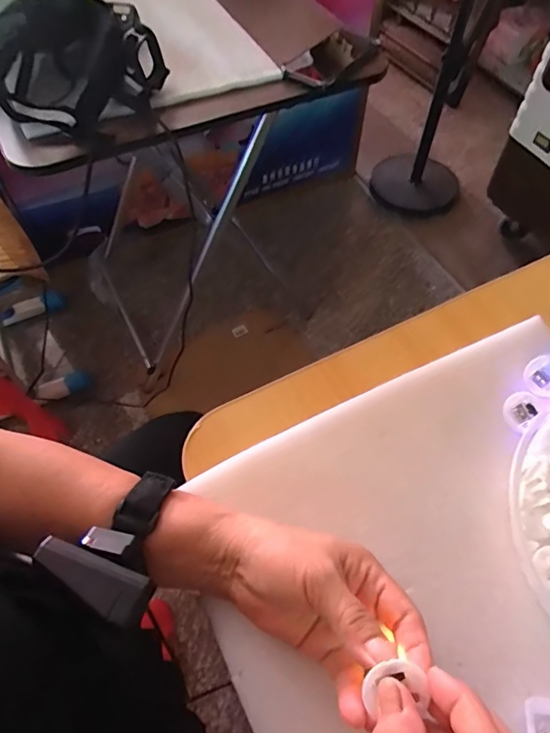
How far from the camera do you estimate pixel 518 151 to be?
132.9cm

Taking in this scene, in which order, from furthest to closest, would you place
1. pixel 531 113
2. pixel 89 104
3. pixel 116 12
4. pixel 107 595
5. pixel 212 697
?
pixel 531 113 > pixel 212 697 > pixel 116 12 > pixel 89 104 > pixel 107 595

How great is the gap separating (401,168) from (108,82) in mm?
1188

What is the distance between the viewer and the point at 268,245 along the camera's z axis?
57.47 inches

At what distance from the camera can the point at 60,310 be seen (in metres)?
1.352

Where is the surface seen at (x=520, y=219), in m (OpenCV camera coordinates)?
(0.750, -0.442, 1.451)

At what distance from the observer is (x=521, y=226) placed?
4.783 ft

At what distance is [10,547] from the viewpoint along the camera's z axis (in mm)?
287

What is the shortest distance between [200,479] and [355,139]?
1.500 meters

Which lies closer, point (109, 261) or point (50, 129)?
point (50, 129)

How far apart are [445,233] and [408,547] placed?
1.417 m

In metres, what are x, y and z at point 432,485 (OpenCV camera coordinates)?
(0.120, 0.091, 0.350)

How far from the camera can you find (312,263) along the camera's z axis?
4.850ft

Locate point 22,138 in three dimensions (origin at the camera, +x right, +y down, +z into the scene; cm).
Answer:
(-35.6, -32.0, 68.5)

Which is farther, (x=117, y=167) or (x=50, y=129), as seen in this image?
(x=117, y=167)

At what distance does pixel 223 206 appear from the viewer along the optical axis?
900 mm

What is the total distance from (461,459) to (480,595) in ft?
0.320

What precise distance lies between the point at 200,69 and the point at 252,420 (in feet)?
1.940

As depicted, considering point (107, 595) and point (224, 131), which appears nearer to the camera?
point (107, 595)

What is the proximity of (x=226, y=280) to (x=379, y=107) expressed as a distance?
3.505 ft

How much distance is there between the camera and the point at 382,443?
0.362 metres

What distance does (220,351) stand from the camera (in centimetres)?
132.7

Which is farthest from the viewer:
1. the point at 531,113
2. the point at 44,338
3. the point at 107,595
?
the point at 44,338
